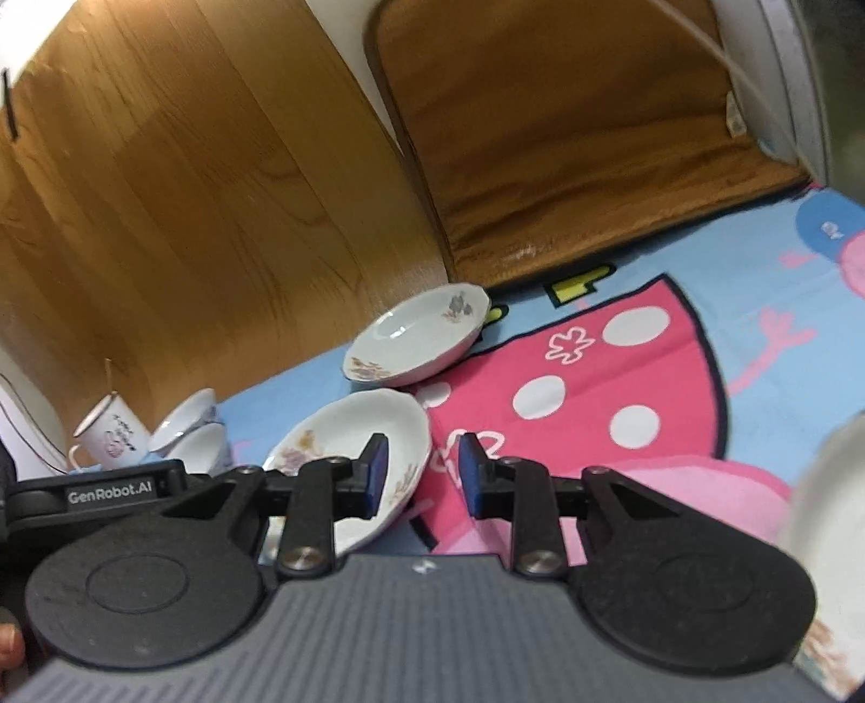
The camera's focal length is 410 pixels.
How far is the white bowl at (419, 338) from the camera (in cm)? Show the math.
Actual size ≈ 11.1 cm
Edge pixels: (353, 381), (486, 294)
Size in pixels = √((486 - 353)² + (381 - 294)²) = 159 px
Depth = focal length · actual size / size in pixels = 410 · 11.1 / 159 = 28.6 cm
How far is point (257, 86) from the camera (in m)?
0.296
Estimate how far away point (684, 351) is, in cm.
16.8
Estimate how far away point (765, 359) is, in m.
0.136
